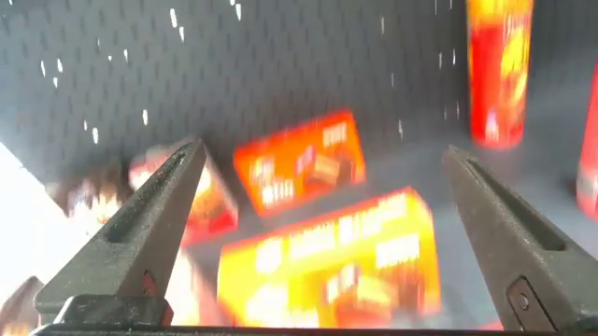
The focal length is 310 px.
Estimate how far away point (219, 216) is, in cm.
44.3
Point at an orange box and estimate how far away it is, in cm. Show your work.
Location: (333, 266)
Endpoints: (221, 301), (435, 246)
Size in pixels = √((435 - 221)² + (301 - 246)²) = 221 px
Real size ≈ 17.8 cm
Depth = focal length × real size / size in pixels = 310 × 17.8 / 221 = 25.0 cm
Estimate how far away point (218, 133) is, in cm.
44.0
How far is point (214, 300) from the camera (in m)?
0.289
